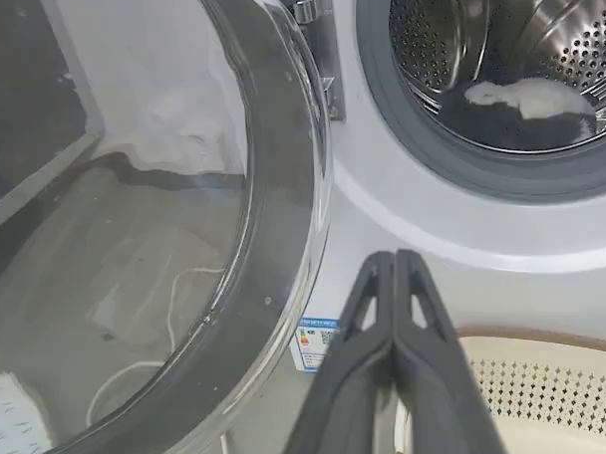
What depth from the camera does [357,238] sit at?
1.769ft

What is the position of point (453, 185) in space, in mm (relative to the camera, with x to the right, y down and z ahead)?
(155, -43, 488)

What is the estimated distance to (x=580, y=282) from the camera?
19.15 inches

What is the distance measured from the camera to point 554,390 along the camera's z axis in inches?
21.70

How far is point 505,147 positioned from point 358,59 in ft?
0.757

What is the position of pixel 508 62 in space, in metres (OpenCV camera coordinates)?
(0.329, -0.268, 0.742)

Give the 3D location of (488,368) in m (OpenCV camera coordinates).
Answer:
(0.228, 0.177, 0.569)

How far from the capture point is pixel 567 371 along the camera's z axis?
1.743ft

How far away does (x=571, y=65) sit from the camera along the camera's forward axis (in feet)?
2.269

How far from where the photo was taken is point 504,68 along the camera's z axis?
0.746 m

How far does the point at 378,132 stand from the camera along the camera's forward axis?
1.574ft

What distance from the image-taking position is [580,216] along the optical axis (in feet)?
1.511

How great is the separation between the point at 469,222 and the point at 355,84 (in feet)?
0.622

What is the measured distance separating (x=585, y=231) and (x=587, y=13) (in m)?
0.397

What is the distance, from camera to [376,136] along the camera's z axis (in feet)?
1.580

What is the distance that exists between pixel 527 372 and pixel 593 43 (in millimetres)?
499
